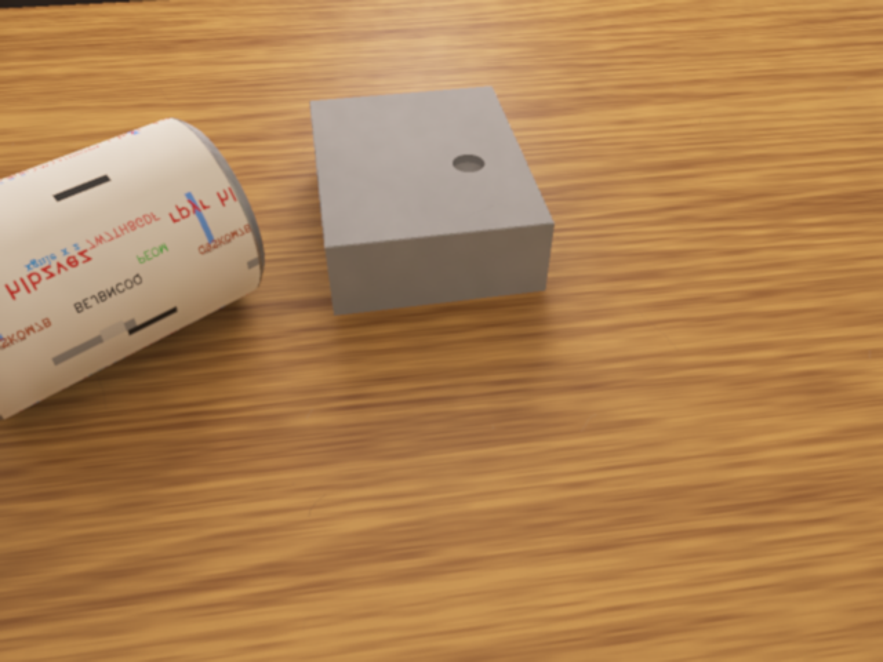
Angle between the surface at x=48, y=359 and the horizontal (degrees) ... 87
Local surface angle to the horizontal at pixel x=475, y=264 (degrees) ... 90
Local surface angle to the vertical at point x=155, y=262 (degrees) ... 22
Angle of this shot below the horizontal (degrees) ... 46
